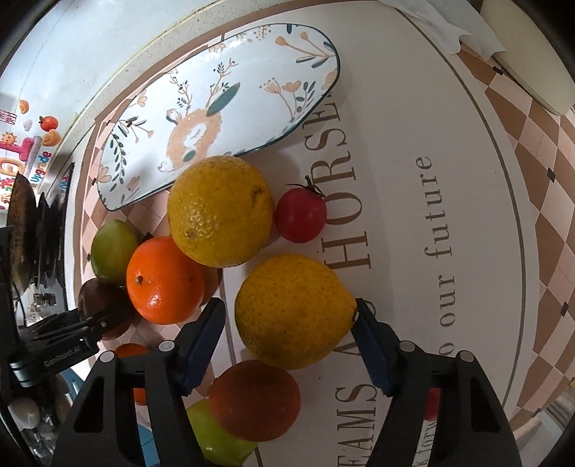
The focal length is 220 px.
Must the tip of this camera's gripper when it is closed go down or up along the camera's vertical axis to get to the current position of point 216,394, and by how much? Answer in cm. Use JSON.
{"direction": "down", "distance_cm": 5.1}

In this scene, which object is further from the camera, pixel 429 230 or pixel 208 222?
pixel 429 230

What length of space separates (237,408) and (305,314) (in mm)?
69

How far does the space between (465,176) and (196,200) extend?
164mm

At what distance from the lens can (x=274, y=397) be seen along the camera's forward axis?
9.9 centimetres

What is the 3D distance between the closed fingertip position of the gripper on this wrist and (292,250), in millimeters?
34

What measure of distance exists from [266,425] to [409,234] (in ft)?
0.456

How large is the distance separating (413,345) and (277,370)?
78 millimetres

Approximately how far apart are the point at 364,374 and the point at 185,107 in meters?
0.273

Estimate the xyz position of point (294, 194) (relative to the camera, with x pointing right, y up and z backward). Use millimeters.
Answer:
(5, 26, -118)

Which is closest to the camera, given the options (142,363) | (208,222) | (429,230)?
(142,363)

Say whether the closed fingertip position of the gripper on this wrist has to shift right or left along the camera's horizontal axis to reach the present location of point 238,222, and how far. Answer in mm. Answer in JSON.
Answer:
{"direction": "left", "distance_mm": 23}

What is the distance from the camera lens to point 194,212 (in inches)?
3.71

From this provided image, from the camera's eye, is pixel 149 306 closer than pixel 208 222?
No

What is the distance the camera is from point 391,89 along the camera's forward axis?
0.126 m

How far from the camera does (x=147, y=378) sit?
0.174 ft

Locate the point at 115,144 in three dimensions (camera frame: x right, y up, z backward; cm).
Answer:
(-21.4, 12.5, -19.6)

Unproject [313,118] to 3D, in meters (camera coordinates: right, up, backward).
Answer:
(0.020, 0.091, -0.143)

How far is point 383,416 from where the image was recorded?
0.111m

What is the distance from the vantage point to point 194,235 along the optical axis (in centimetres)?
9.7

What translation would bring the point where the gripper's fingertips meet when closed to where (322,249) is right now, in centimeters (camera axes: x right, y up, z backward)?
(2.1, 3.3, -0.6)

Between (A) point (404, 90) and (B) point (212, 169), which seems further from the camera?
(A) point (404, 90)

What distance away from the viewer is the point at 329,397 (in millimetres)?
125

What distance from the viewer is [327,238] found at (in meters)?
0.135

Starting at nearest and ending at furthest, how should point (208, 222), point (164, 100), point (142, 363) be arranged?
1. point (142, 363)
2. point (208, 222)
3. point (164, 100)

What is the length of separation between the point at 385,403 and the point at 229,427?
0.103 m

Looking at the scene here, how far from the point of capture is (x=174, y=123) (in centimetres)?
17.7
